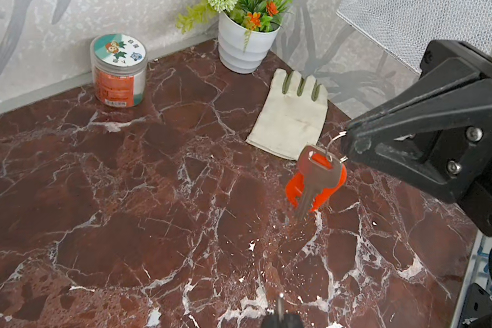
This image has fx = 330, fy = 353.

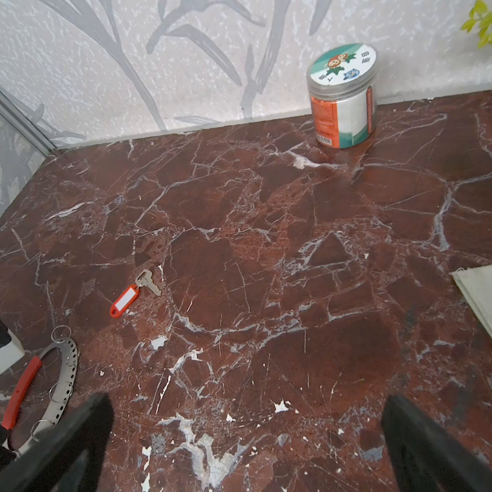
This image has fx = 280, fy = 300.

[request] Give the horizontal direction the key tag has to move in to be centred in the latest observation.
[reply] right
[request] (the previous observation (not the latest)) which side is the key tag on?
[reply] right
